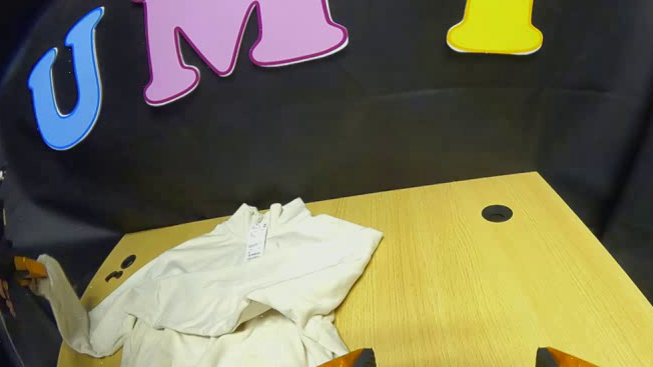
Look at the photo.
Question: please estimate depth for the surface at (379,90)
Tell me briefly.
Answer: Around 523 mm.

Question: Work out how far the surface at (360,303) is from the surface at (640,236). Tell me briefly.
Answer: About 589 mm, straight-line.

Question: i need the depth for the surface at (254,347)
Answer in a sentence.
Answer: It's 369 mm away.

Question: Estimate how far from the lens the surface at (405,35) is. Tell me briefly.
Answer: Depth: 455 mm.

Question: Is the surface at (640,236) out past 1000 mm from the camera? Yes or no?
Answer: no

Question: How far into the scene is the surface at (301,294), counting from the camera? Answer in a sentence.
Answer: I'd estimate 384 mm.

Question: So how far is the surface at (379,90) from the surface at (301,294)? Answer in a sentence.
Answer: The distance is about 380 mm.

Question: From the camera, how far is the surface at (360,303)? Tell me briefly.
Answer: 415 mm or so.

